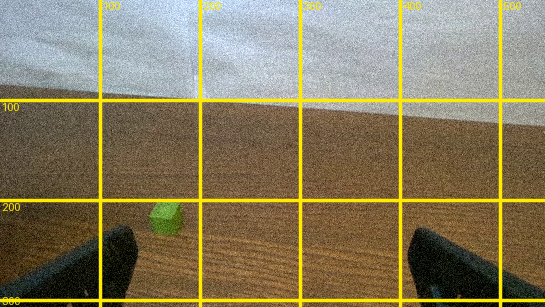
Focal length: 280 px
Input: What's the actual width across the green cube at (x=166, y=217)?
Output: 35 millimetres
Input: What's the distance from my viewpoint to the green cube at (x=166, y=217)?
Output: 301 millimetres
